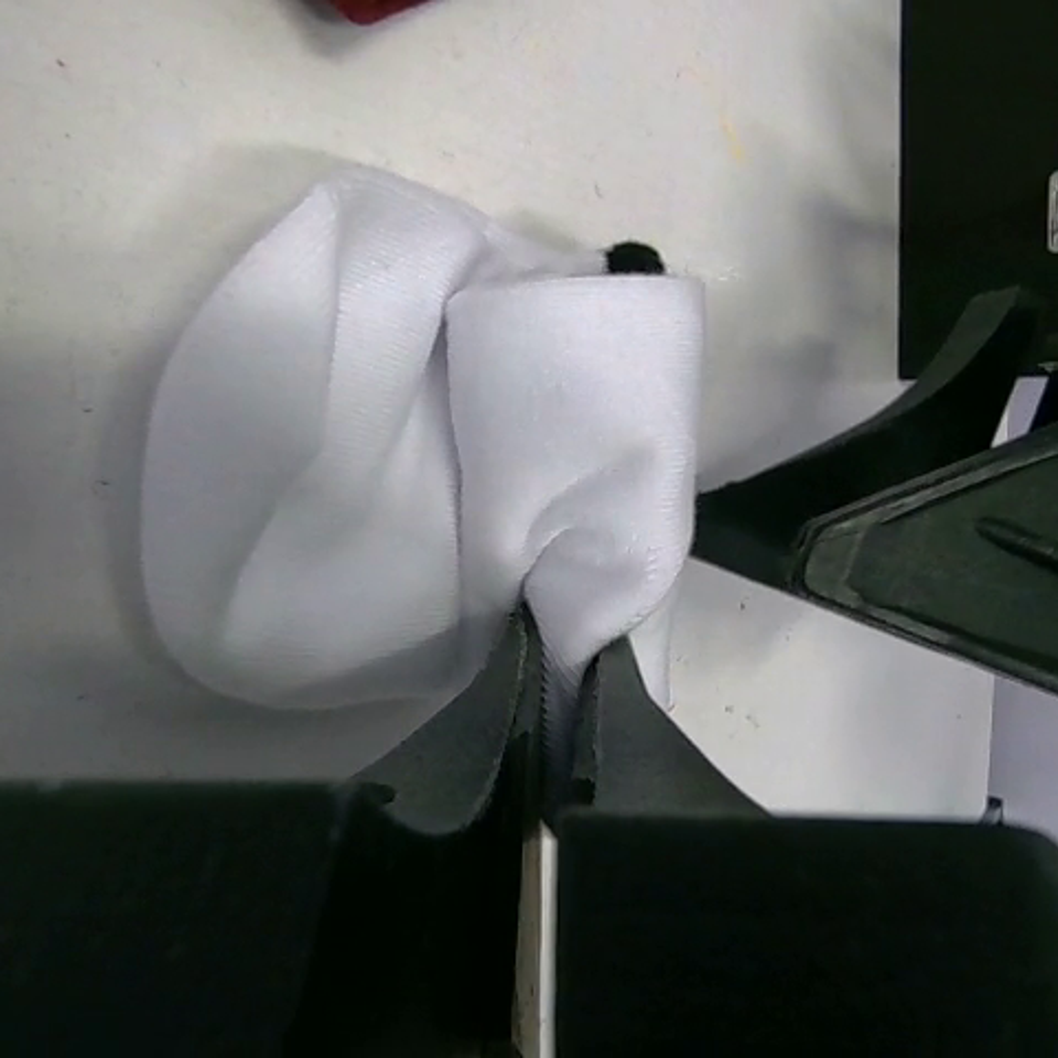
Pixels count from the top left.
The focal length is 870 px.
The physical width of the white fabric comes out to 8 centimetres.
